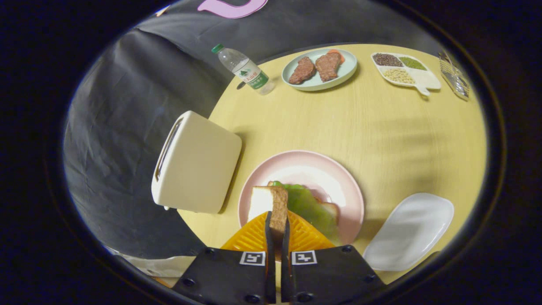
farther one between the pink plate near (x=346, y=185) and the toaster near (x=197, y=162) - the toaster
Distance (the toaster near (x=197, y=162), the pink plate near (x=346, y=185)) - 259 mm
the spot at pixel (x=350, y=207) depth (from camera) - 156 mm
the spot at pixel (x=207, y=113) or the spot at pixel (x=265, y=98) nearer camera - the spot at pixel (x=265, y=98)
